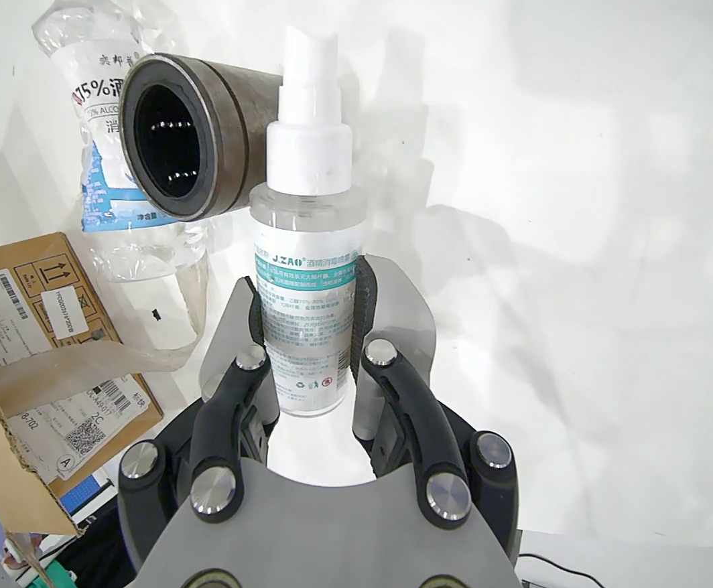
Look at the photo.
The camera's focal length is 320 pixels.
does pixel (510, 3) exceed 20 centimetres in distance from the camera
No.
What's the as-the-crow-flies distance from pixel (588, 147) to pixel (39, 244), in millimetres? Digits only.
436
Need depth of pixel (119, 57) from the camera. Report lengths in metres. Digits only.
0.137
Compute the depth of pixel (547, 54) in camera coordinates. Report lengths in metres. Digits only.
0.101
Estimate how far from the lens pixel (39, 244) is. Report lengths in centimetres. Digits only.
29.2
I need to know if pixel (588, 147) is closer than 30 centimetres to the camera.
Yes.
